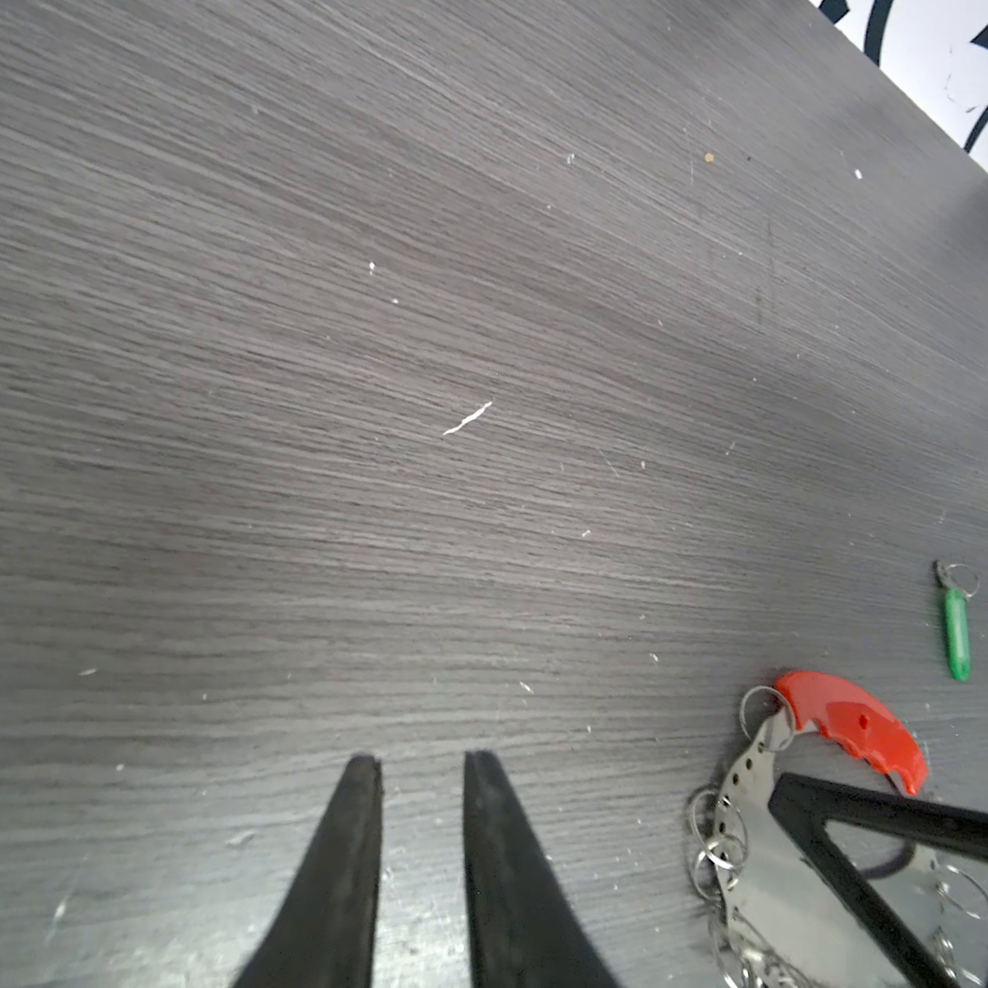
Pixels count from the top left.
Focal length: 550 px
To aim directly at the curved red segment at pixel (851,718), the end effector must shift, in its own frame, down.
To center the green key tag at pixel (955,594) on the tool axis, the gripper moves 31.8 cm right and 11.7 cm down.
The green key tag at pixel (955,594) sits 39.2 cm from the gripper's fingertips.
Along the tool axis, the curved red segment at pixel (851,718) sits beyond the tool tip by 11.2 cm.
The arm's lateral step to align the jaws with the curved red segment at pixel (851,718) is 19.6 cm right.
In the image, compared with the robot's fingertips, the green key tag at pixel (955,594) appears higher.
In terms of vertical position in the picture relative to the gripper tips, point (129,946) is further down.
